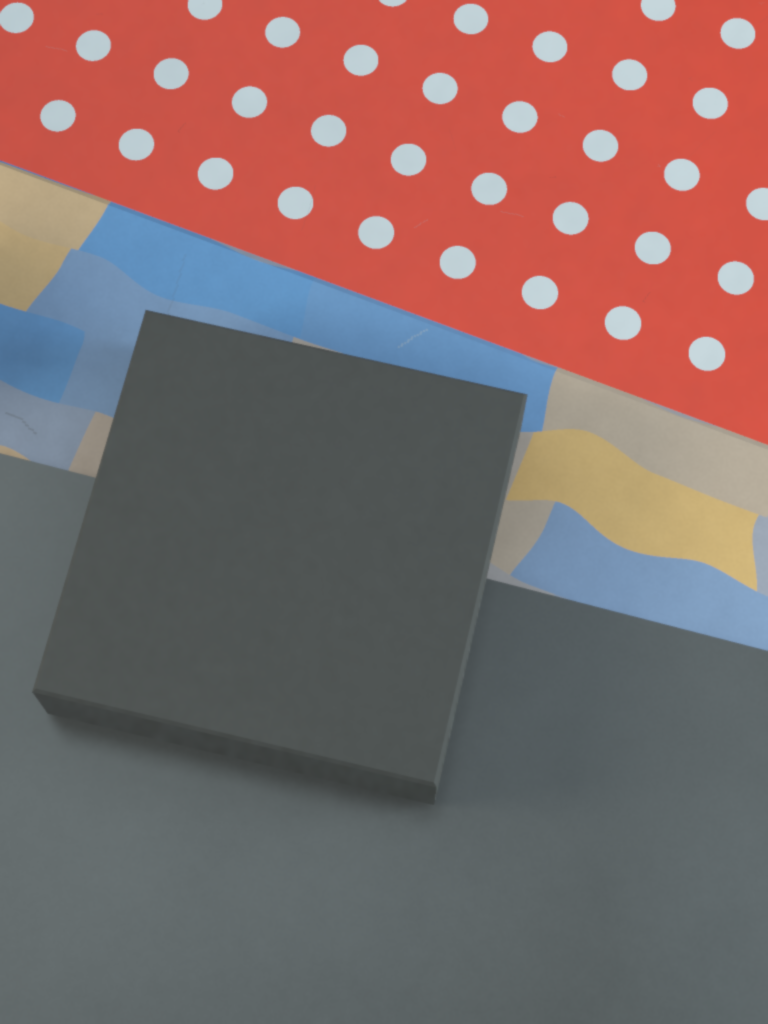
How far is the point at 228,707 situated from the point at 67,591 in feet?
0.147

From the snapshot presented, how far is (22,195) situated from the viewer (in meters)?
0.515

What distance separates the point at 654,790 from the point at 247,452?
120mm

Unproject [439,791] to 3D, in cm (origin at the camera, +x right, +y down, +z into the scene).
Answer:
(1.3, 6.4, 46.8)

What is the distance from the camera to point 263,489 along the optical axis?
465 mm

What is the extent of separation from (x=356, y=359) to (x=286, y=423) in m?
0.022

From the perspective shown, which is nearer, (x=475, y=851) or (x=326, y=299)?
(x=475, y=851)

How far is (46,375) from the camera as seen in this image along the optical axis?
50.0 cm

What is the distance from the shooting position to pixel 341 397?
1.548 ft

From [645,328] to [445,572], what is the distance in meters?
0.901

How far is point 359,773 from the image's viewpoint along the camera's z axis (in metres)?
0.451

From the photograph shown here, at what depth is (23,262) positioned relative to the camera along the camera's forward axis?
0.509 metres

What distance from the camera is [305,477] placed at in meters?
0.466

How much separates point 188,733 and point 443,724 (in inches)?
2.22

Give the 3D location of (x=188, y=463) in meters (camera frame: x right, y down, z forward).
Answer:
(-0.044, -0.011, 0.467)

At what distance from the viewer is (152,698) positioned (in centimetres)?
45.0

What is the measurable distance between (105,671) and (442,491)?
0.085 metres

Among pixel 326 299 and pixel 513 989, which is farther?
pixel 326 299

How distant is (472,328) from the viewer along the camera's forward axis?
1.336 meters

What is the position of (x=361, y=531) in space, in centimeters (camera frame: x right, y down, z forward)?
(-0.5, 0.4, 46.2)
